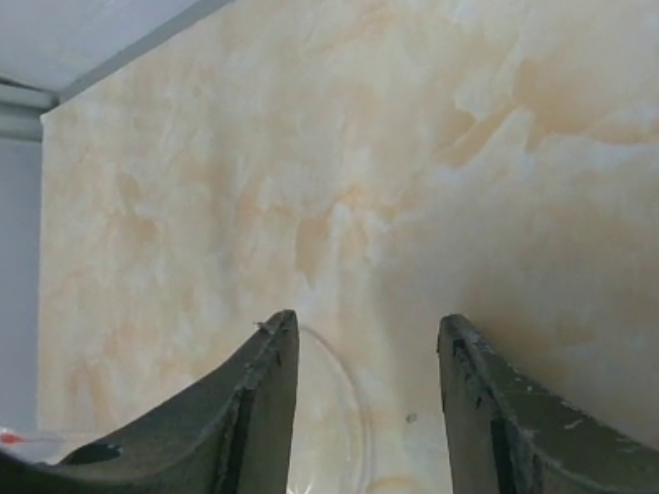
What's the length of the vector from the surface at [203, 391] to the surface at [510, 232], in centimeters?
7.5 centimeters

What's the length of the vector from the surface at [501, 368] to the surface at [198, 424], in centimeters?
5.1 centimeters

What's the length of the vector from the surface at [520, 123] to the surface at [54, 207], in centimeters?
31.4 centimeters

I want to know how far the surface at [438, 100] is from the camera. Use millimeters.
158 millimeters

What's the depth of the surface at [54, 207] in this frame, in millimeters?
382 millimeters

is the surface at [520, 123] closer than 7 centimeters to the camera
no

